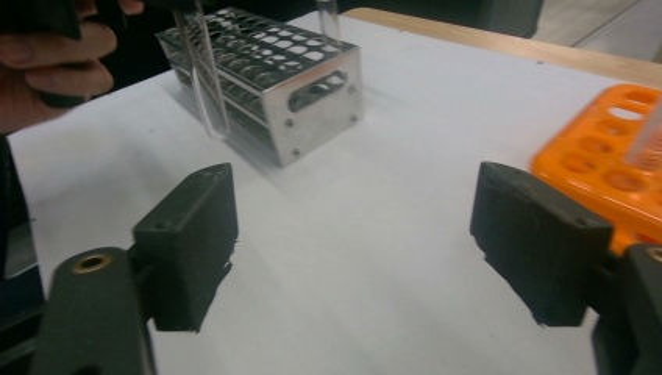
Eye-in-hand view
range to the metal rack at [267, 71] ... 278 mm
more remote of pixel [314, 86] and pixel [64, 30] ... Pixel [314, 86]
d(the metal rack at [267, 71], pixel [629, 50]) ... 2245 mm
